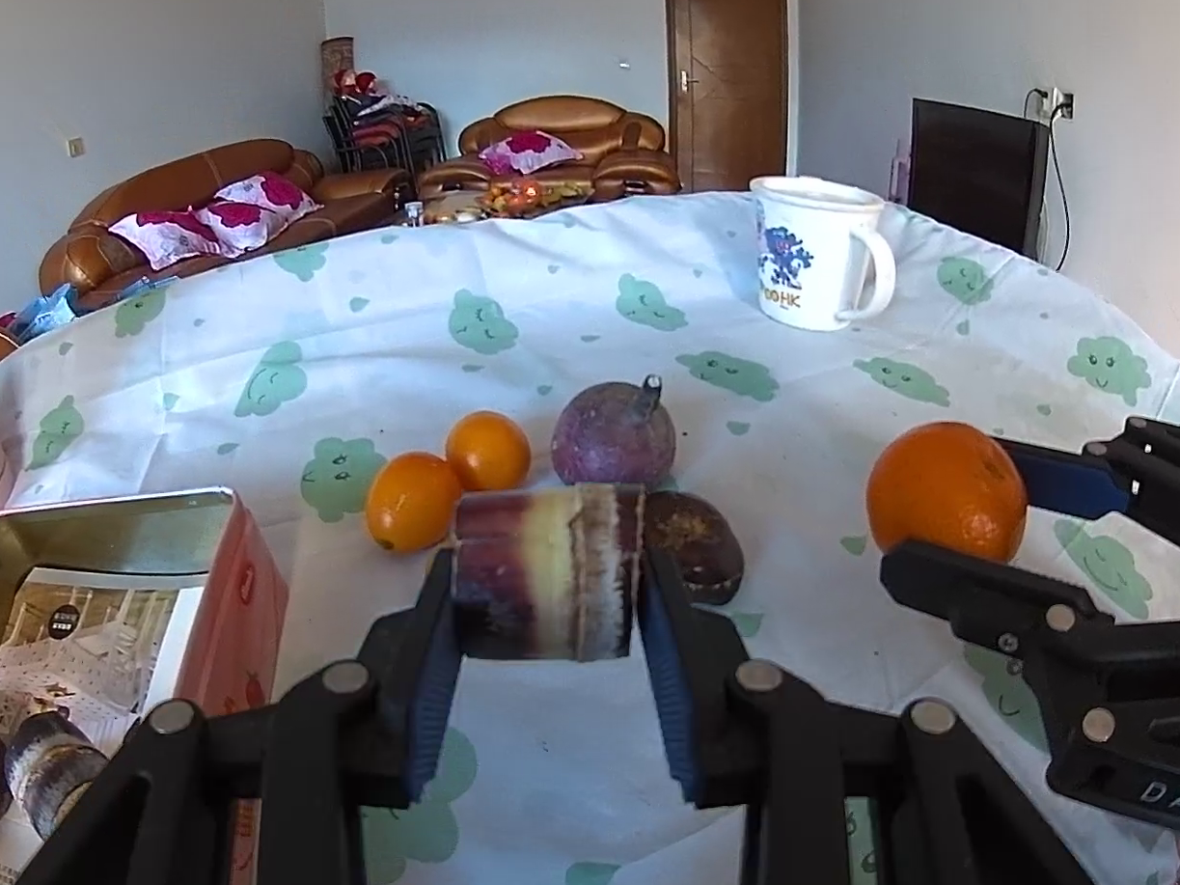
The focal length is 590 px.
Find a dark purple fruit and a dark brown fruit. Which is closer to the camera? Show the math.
Dark purple fruit: pixel (615, 432), depth ≈ 22.2 cm
Dark brown fruit: pixel (684, 524), depth ≈ 19.2 cm
Depths: 19.2 < 22.2
Answer: dark brown fruit
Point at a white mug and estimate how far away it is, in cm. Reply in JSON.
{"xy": [818, 241], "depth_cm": 35.1}
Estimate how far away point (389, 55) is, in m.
3.752
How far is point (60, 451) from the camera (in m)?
0.292
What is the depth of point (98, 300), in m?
1.605
